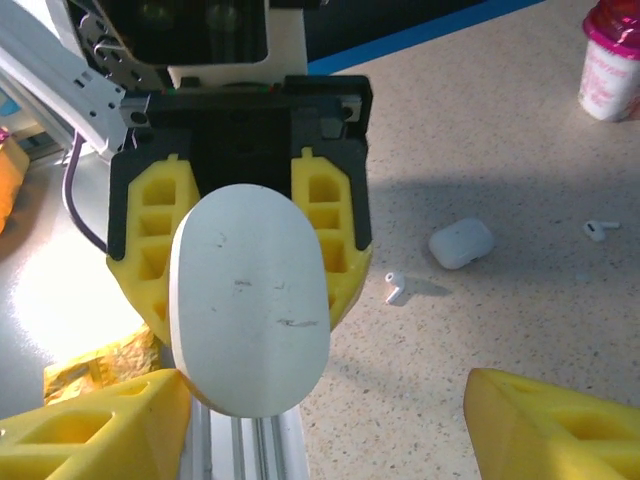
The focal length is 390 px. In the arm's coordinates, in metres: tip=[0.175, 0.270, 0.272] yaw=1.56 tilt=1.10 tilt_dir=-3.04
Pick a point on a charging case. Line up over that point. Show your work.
Charging case: at (251, 301)
Spot straight below the gripper: (327, 389)
Error right in the picture ≈ -0.010 m
Error up in the picture ≈ 0.012 m
Picture right, in the arm's axes = (cos(yaw), sin(yaw)) = (cos(1.56), sin(1.56)) = (0.011, 1.000)
Picture up, in the arm's axes = (-sin(yaw), cos(yaw)) = (-1.000, 0.011)
Move = error right × picture right + error up × picture up = -0.010 × (0.011, 1.000) + 0.012 × (-1.000, 0.011) = (-0.012, -0.010) m
New position = tip + move = (0.175, 0.270) + (-0.012, -0.010) = (0.163, 0.260) m
Length of the move = √((-0.012)² + (-0.010)²) = 0.016 m
Lined up before the move (within 0.02 m)? 0.016 < 0.02, so yes
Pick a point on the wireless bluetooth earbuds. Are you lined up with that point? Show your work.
Wireless bluetooth earbuds: at (395, 280)
Spot straight below the gripper: (327, 389)
Error right in the picture ≈ 0.017 m
Error up in the picture ≈ 0.177 m
Picture right, in the arm's axes = (cos(yaw), sin(yaw)) = (cos(1.56), sin(1.56)) = (0.011, 1.000)
Picture up, in the arm's axes = (-sin(yaw), cos(yaw)) = (-1.000, 0.011)
Move = error right × picture right + error up × picture up = 0.017 × (0.011, 1.000) + 0.177 × (-1.000, 0.011) = (-0.177, 0.019) m
New position = tip + move = (0.175, 0.270) + (-0.177, 0.019) = (-0.002, 0.289) m
Length of the move = √((-0.177)² + 0.019²) = 0.178 m
Lined up (within 0.02 m)? 0.178 ≥ 0.02, so no
